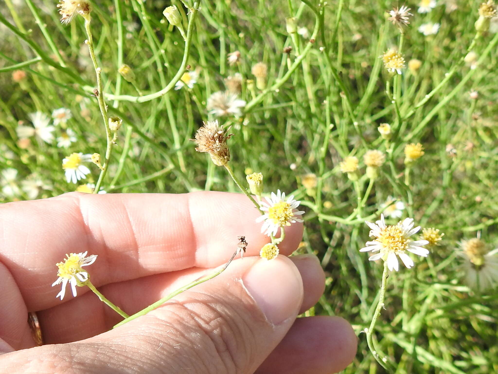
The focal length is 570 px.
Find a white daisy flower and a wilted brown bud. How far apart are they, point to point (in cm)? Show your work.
White daisy flower: at (394, 242), depth: about 13.9 cm
Wilted brown bud: at (213, 142), depth: about 13.4 cm
Offset across the image: about 5.0 cm
Depth offset = 13.9 - 13.4 = 0.5 cm
Distance = sqrt(offset across the image^2 + depth offset^2) = sqrt(5.0^2 + 0.5^2) = 5.0 cm
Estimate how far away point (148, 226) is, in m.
0.175
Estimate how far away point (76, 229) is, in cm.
16.7
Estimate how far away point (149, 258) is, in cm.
17.5
